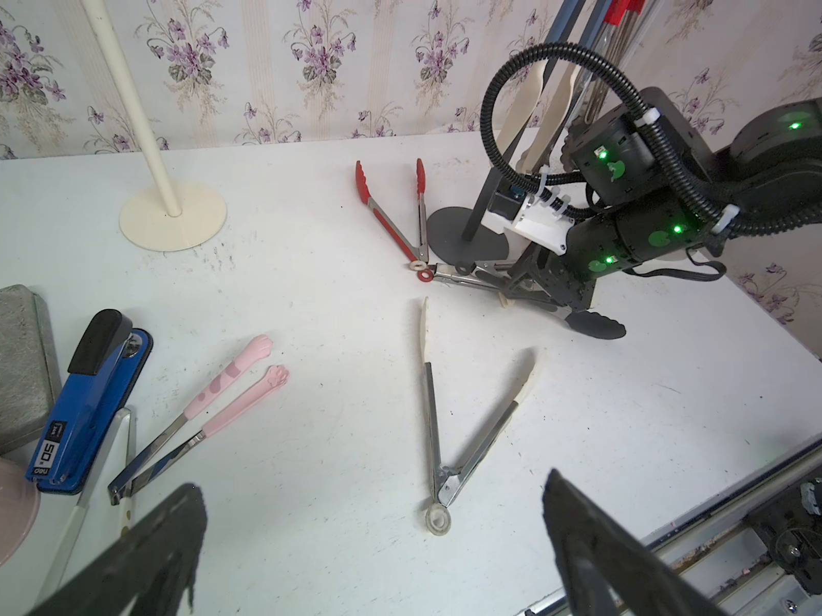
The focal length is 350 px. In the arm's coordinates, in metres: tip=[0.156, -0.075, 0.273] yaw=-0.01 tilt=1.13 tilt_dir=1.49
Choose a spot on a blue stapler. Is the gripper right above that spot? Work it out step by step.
Blue stapler: at (112, 351)
Spot straight below the gripper: (334, 559)
Gap right in the picture ≈ -0.226 m
Gap up in the picture ≈ 0.152 m
Picture right, in the arm's axes = (cos(yaw), sin(yaw)) = (cos(-0.01), sin(-0.01)) = (1.000, -0.010)
Picture up, in the arm's axes = (-sin(yaw), cos(yaw)) = (0.010, 1.000)
Move = gap right × picture right + gap up × picture up = -0.226 × (1.000, -0.010) + 0.152 × (0.010, 1.000) = (-0.224, 0.154) m
Goal = tip + move = (0.156, -0.075) + (-0.224, 0.154) = (-0.068, 0.079) m
Length of the move = √((-0.224)² + 0.154²) = 0.272 m
Lined up (within 0.02 m)? 0.272 ≥ 0.02, so no
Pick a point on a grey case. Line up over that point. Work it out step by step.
Grey case: at (2, 373)
Spot straight below the gripper: (334, 559)
Gap right in the picture ≈ -0.313 m
Gap up in the picture ≈ 0.128 m
Picture right, in the arm's axes = (cos(yaw), sin(yaw)) = (cos(-0.01), sin(-0.01)) = (1.000, -0.010)
Picture up, in the arm's axes = (-sin(yaw), cos(yaw)) = (0.010, 1.000)
Move = gap right × picture right + gap up × picture up = -0.313 × (1.000, -0.010) + 0.128 × (0.010, 1.000) = (-0.312, 0.131) m
Goal = tip + move = (0.156, -0.075) + (-0.312, 0.131) = (-0.156, 0.056) m
Length of the move = √((-0.312)² + 0.131²) = 0.338 m
Lined up to begin with (within 0.02 m)? 0.338 ≥ 0.02, so no
